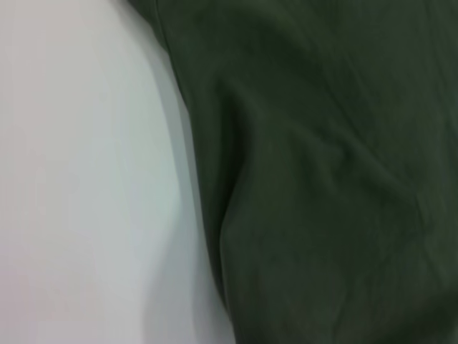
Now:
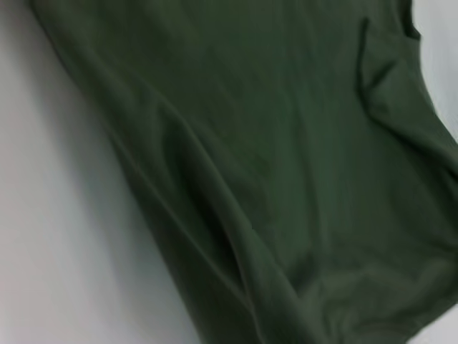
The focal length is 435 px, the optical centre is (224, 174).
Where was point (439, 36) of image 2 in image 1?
out of view
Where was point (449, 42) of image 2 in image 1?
out of view
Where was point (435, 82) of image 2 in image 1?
out of view
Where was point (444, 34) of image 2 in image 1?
out of view
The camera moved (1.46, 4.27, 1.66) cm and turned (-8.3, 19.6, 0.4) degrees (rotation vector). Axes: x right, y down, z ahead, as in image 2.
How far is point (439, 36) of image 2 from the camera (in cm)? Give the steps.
Match in image 1: out of view, so can't triangulate
Depth by eye ≈ 66.0 cm
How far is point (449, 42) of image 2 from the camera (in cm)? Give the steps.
Match in image 1: out of view, so can't triangulate
Depth by eye ≈ 69.6 cm
